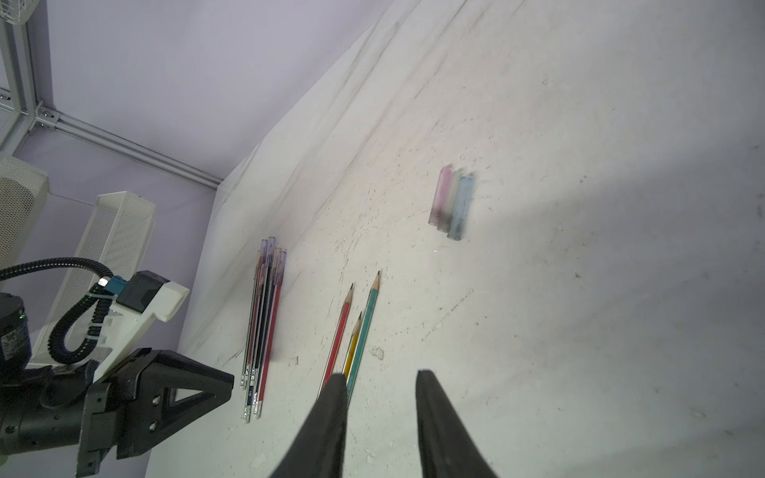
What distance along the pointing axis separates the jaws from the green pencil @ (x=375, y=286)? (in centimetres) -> 14.2
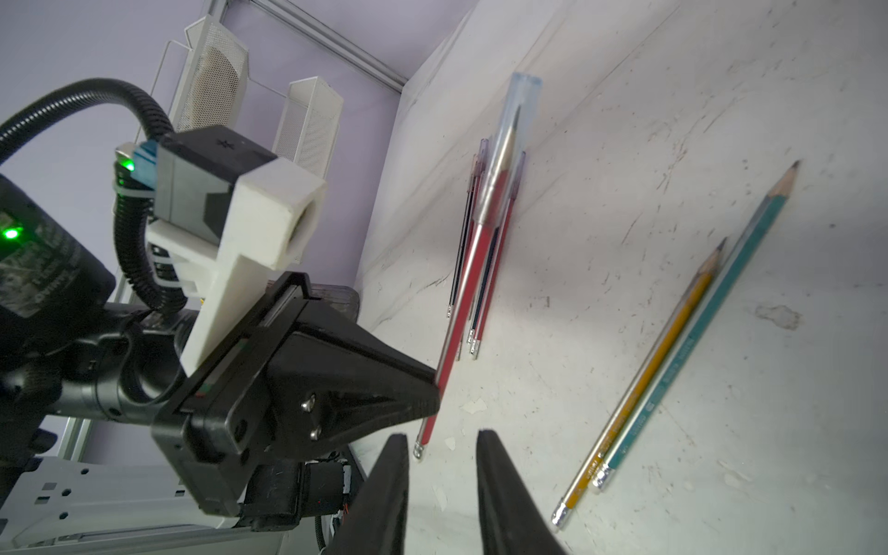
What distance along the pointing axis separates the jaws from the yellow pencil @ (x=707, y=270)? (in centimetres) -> 8.3
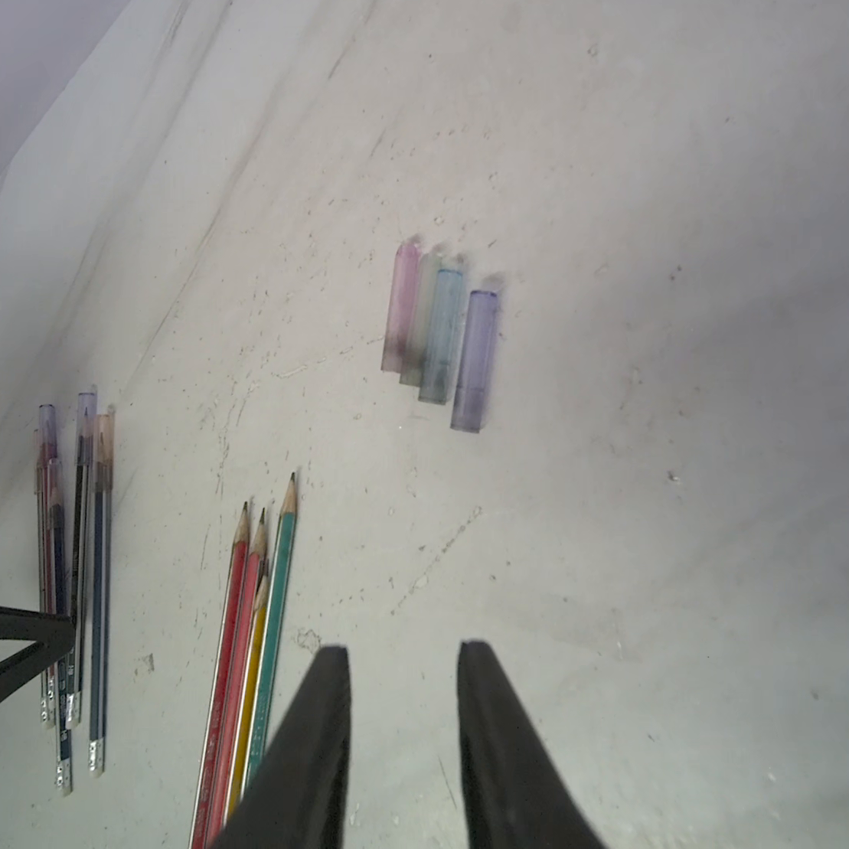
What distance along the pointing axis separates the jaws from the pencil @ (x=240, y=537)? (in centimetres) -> 12.5
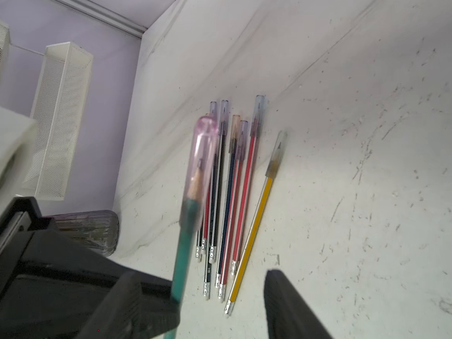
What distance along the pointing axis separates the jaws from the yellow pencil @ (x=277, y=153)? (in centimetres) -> 17.5
